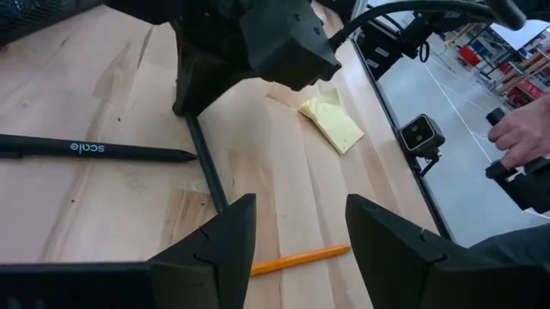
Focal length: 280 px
Question: How far apart are the jaw tips and the pen near [206, 172]? In centimeters, please. Round it. Say it as you would aloud.
Answer: Thirteen centimetres.

Question: Does the orange pencil near [300, 257] lie closer than 5 centimetres to the tips of the claw? Yes or no?
Answer: No.

